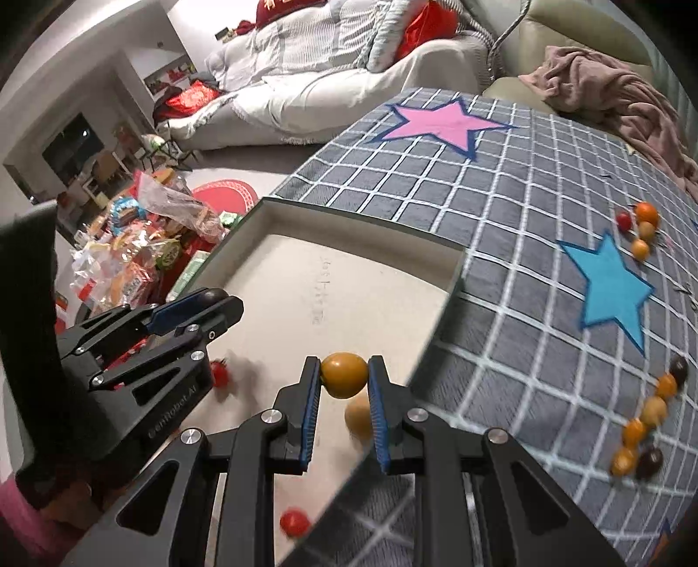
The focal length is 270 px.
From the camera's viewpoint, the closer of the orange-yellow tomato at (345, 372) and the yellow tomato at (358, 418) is the orange-yellow tomato.
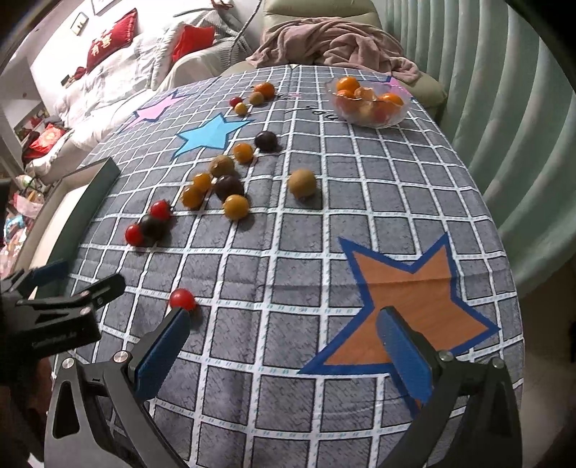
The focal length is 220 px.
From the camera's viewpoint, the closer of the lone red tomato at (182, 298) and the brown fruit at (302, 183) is the lone red tomato.
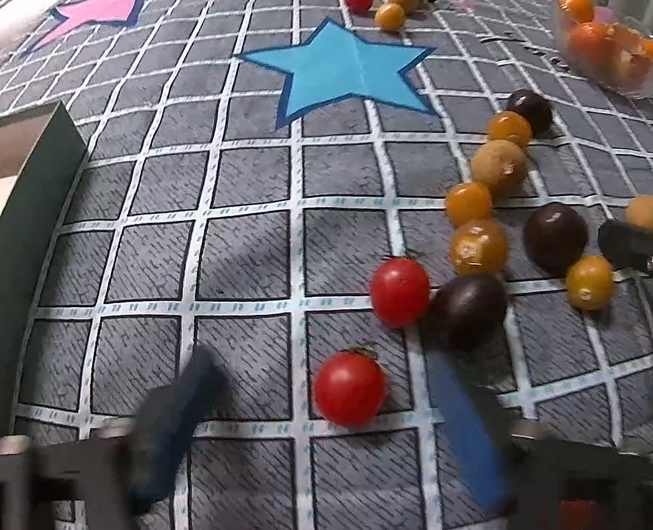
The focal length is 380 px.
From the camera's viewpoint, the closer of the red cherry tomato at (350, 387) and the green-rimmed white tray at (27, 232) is the red cherry tomato.
